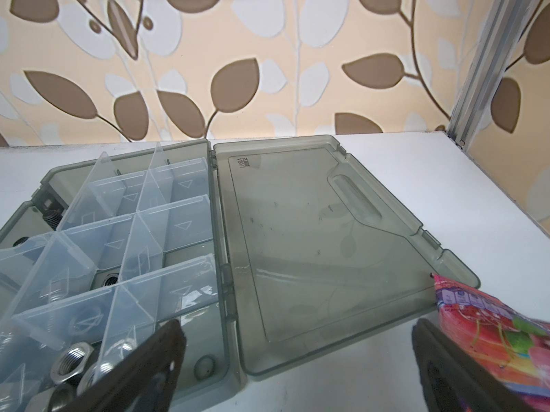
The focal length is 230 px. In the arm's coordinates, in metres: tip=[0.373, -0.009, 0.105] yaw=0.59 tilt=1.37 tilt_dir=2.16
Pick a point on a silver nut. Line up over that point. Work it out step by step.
Silver nut: pixel (69, 366)
Where the gripper would land: (300, 402)
Gap right in the image ≈ -0.169 m
Gap up in the image ≈ 0.022 m
Image right, in the arm's axes = (cos(yaw), sin(yaw)) = (cos(0.59), sin(0.59)) = (0.831, 0.556)
Image up, in the arm's axes = (-sin(yaw), cos(yaw)) = (-0.556, 0.831)
Move = gap right × image right + gap up × image up = -0.169 × (0.831, 0.556) + 0.022 × (-0.556, 0.831) = (-0.153, -0.076) m
Target = tip + move = (0.373, -0.009) + (-0.153, -0.076) = (0.220, -0.085) m
Length of the move = √((-0.153)² + (-0.076)²) = 0.171 m
Already lined up (within 0.02 m)? 0.171 ≥ 0.02, so no
